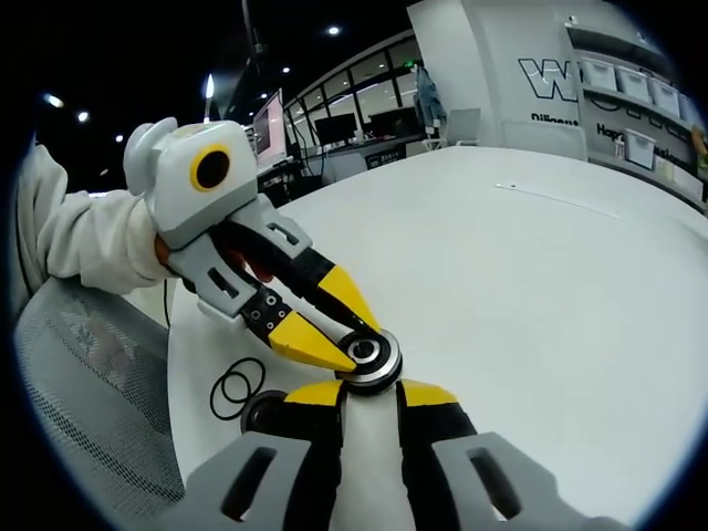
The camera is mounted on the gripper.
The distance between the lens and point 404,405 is 8.9 cm.
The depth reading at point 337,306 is 14.1 cm.
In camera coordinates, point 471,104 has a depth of 167.4 cm.
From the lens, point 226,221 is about 13.8 cm away.
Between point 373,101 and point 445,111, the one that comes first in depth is point 445,111.
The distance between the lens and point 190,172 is 9.0 cm.
